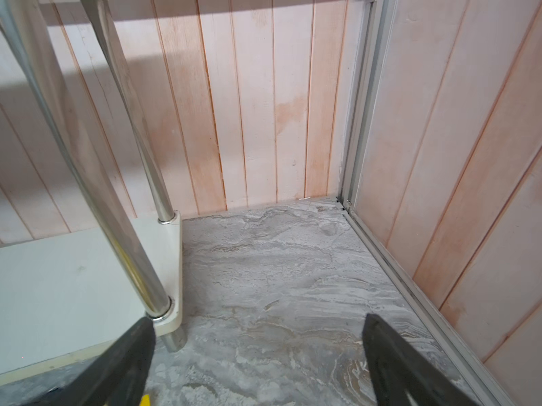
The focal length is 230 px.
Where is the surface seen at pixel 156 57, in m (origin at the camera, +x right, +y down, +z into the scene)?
(-0.191, -0.228, 0.361)

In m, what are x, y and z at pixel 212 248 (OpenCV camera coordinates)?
(-0.107, 0.076, 0.403)

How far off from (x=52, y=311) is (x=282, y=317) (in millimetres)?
268

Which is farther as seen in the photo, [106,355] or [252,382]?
[252,382]

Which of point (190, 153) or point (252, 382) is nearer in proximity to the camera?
point (252, 382)

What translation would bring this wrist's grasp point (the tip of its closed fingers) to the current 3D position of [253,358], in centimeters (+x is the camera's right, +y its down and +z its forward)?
(-1.3, 12.0, 17.0)

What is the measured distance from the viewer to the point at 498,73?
0.796 feet

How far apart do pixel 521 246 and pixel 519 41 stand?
0.183m

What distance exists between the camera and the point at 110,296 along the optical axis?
253mm

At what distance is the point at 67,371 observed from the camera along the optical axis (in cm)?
25.2

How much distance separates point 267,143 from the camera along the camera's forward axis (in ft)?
1.545

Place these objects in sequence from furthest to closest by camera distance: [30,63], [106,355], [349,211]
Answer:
[349,211]
[30,63]
[106,355]

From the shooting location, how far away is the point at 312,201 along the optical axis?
511 millimetres

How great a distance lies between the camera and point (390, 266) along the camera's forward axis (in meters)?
0.413

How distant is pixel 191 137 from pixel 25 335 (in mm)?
344

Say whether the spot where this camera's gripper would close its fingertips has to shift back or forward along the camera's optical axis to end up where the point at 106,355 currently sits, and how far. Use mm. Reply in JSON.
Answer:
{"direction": "back", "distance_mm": 28}

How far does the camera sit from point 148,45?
0.351 metres

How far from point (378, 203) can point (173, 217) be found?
15.16 inches

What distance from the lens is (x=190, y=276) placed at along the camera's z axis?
35.5 cm

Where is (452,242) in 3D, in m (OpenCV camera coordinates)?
(0.241, 0.048, 0.321)

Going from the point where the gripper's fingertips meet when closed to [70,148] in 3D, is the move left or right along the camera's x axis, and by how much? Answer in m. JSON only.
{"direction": "left", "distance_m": 0.118}

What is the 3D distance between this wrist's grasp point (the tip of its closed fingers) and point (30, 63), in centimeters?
16.7

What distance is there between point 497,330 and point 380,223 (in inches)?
8.39

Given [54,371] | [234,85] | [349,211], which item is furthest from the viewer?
[349,211]

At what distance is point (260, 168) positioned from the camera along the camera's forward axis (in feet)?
1.623

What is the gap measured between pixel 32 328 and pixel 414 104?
0.547 m

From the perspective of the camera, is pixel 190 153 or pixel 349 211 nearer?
pixel 190 153
